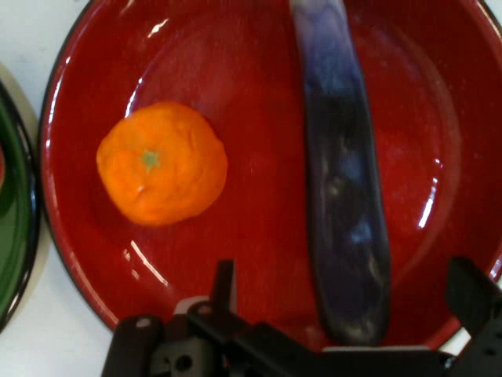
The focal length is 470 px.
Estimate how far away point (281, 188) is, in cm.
26.9
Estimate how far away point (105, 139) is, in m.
0.231
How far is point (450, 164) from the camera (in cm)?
26.0
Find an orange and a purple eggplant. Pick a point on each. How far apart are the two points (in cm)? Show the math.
Orange: at (161, 163), depth ≈ 22.3 cm
Purple eggplant: at (342, 196), depth ≈ 23.3 cm
Offset in the image plane ≈ 8.9 cm
Depth offset = 23.3 - 22.3 = 1.0 cm
Distance = sqrt(offset in the image plane^2 + depth offset^2) = sqrt(8.9^2 + 1.0^2) = 9.0 cm
